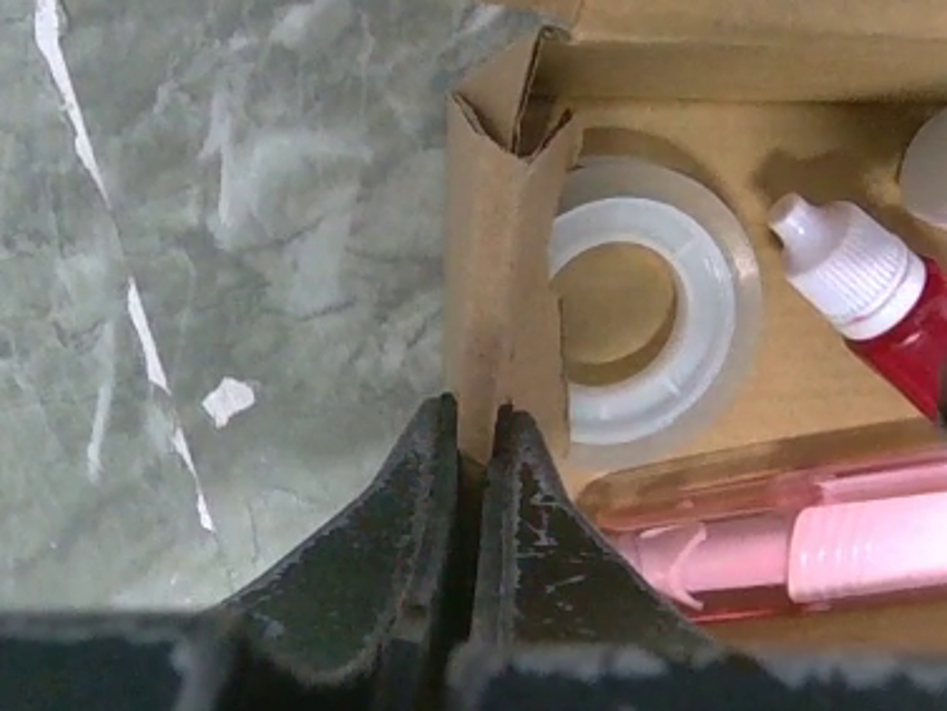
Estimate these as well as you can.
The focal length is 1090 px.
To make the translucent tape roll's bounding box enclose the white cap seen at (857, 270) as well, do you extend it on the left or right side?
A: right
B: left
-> A
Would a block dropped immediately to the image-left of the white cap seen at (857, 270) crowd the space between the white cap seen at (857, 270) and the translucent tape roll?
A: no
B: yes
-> B
